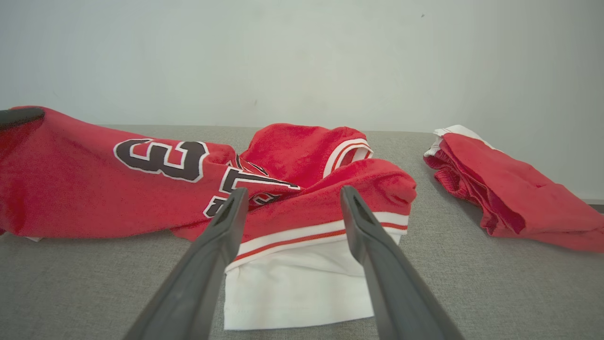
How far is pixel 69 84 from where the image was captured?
0.59 m

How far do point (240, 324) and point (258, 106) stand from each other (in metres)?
0.55

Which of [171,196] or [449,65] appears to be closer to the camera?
[171,196]

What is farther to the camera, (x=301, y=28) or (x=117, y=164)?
(x=301, y=28)

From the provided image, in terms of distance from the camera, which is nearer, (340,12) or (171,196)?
(171,196)

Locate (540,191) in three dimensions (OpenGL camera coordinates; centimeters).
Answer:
(26.9, -0.4, -24.5)

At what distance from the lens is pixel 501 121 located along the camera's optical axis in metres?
0.59

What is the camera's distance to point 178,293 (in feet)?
0.20

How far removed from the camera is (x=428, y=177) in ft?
1.00

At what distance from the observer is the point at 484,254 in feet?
0.69

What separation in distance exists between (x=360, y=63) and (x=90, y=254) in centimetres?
59.2

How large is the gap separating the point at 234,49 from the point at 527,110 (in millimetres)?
764

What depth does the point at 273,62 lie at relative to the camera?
21.45 inches

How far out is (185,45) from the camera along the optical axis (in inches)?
20.94

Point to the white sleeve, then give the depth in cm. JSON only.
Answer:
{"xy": [297, 293], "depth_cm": 18.1}

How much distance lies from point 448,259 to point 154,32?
0.71 meters

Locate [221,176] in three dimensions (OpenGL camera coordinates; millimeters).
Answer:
(-64, 9, -182)

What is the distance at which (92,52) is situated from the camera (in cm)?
54.3
